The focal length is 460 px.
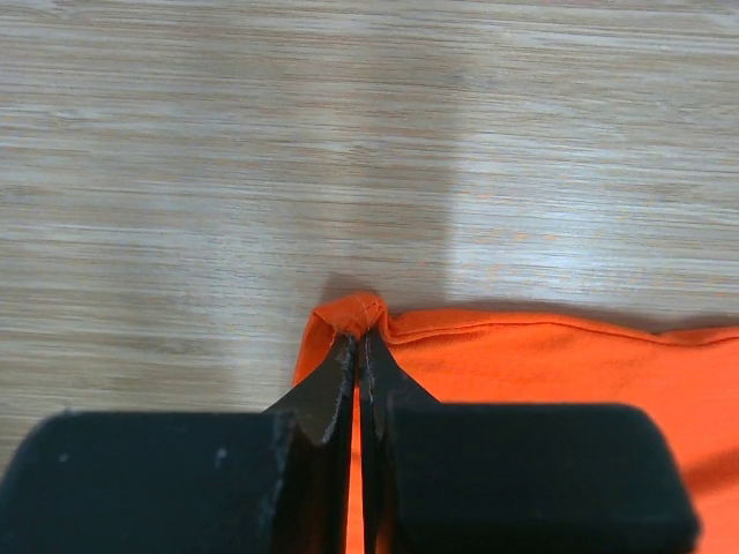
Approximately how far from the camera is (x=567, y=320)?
14.9cm

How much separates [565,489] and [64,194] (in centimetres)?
15.4

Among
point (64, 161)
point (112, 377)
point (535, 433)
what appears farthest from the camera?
point (112, 377)

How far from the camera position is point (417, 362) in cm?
15.4

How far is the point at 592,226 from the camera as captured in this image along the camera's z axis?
138 mm

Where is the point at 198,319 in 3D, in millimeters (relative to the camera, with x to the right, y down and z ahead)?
(-58, 13, 152)

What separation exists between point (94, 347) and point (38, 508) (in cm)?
14.8

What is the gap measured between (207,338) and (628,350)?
143 mm

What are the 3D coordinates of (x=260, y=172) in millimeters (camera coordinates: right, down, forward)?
(-32, -31, 133)

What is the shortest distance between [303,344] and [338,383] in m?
0.060

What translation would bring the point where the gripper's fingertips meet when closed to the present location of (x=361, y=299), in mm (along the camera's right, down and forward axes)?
(1, -12, -3)

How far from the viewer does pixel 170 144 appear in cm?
13.0

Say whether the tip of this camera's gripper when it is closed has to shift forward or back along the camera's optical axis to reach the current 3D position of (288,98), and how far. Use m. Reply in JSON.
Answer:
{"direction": "back", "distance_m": 0.024}

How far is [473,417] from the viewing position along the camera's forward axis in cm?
3.4

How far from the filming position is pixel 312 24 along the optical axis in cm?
11.8

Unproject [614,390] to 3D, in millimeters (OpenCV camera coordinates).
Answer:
(87, 39, 159)

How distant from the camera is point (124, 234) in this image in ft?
0.461

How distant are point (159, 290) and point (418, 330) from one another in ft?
0.281

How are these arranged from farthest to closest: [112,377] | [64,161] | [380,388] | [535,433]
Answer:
[112,377]
[64,161]
[380,388]
[535,433]

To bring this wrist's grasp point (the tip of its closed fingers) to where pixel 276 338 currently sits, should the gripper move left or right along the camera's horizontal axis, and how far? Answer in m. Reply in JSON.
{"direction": "left", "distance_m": 0.029}

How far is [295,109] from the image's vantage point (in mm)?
126

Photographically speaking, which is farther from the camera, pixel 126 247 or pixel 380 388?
pixel 126 247

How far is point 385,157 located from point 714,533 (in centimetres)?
20.5

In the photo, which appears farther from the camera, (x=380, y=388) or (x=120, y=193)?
(x=120, y=193)

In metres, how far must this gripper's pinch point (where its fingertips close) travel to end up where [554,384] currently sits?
0.071

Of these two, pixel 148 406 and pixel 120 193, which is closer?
pixel 120 193

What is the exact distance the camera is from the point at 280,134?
12.9cm
